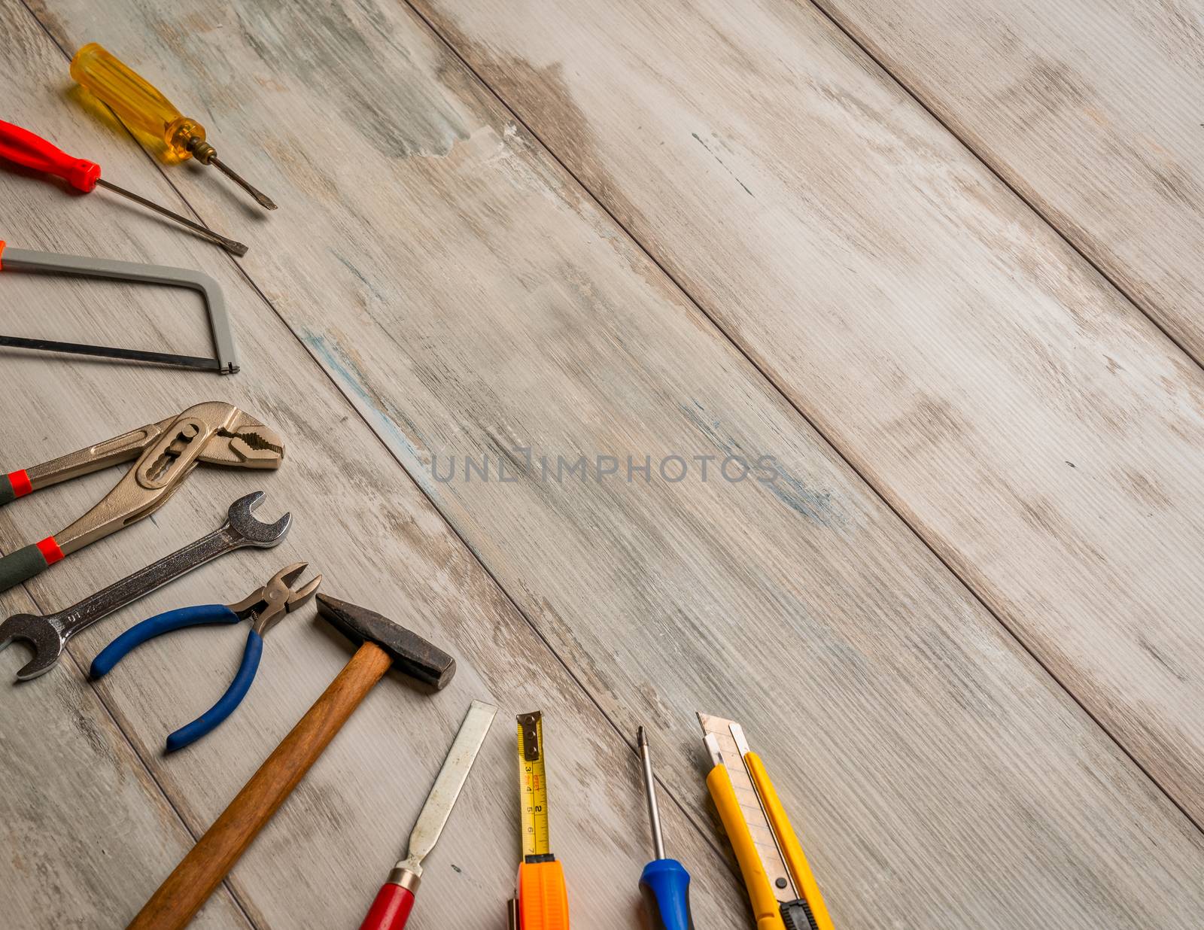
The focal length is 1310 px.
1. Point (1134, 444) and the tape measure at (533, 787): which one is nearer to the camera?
tape measure at (533, 787)
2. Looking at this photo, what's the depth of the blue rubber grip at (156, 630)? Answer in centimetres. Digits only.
75.7
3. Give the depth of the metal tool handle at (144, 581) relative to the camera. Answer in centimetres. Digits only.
76.8
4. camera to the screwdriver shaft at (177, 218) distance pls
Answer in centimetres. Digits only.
87.9
